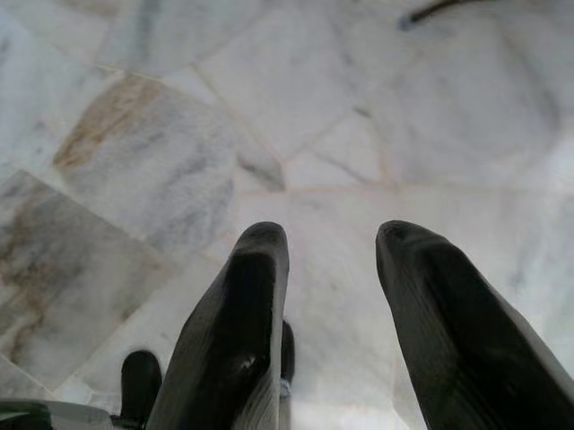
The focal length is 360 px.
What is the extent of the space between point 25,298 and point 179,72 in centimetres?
59.2

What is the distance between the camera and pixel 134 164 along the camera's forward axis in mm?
782

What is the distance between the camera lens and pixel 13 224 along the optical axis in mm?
772

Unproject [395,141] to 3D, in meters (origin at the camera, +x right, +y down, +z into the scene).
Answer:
(0.231, -0.151, 0.764)

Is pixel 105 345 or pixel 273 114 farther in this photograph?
pixel 273 114

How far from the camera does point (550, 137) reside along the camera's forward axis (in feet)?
2.60

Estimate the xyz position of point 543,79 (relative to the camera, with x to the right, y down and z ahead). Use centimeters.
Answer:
(60.4, -31.5, 84.6)

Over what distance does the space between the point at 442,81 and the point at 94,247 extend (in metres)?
0.85

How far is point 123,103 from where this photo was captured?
84.1cm

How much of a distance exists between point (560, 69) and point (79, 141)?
3.723 feet

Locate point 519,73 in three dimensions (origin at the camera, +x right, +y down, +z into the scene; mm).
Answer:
(552, -332, 851)

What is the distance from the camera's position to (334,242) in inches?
27.54

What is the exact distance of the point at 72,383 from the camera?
673 millimetres

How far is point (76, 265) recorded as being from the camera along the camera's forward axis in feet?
2.40

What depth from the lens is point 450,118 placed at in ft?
2.64

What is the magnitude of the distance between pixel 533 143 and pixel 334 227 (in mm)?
488

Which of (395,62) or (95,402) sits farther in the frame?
(395,62)

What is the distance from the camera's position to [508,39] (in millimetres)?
868

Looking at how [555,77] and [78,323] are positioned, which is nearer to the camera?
[78,323]

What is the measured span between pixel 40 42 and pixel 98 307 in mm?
702

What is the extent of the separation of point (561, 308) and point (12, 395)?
3.345 feet
